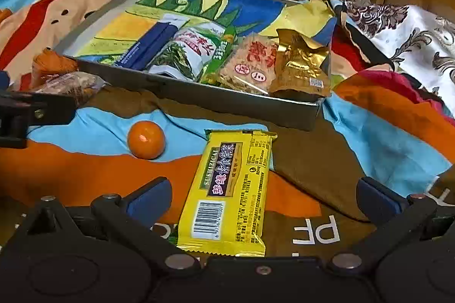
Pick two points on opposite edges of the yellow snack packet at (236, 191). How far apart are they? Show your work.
Real size ≈ 5.1 cm
Edge pixels: (190, 187), (266, 194)
Apparent size = √((266 − 190)² + (194 − 187)²) = 76 px
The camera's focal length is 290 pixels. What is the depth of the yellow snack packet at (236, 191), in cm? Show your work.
Depth = focal length × real size ÷ apparent size = 290 × 5.1 ÷ 76 = 19.5 cm
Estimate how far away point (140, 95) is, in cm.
28.4
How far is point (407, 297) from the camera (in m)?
0.041
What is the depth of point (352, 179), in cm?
21.1
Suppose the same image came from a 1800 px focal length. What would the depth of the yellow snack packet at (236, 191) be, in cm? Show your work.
Depth = focal length × real size ÷ apparent size = 1800 × 5.1 ÷ 76 = 120.8 cm
